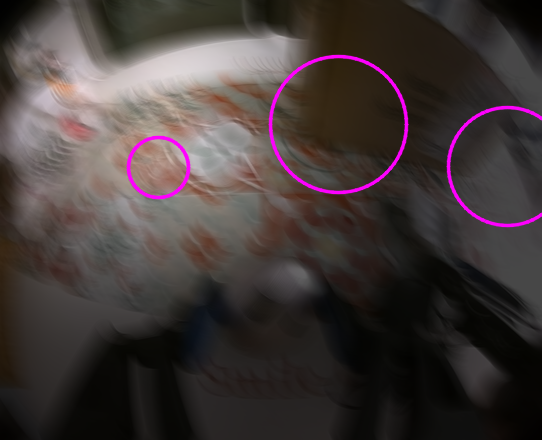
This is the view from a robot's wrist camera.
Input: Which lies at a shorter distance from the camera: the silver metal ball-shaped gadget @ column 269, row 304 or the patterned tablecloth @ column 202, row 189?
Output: the silver metal ball-shaped gadget
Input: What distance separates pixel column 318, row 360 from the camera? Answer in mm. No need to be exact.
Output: 120 millimetres
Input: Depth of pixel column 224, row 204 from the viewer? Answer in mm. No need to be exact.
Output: 160 millimetres
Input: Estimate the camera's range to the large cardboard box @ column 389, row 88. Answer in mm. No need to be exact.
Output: 110 millimetres
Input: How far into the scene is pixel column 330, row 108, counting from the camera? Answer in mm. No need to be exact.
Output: 140 millimetres
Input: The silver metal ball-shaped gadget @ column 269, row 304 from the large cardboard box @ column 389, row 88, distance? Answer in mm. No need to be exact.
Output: 170 millimetres
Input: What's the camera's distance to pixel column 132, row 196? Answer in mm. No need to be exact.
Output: 162 millimetres
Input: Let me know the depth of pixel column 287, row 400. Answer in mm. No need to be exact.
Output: 108 millimetres
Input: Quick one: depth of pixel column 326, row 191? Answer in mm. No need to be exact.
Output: 167 millimetres
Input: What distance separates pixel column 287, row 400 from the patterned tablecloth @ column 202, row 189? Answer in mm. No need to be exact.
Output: 176 millimetres
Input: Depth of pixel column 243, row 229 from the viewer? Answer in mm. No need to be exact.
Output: 153 millimetres
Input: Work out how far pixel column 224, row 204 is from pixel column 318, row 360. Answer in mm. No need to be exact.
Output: 135 millimetres
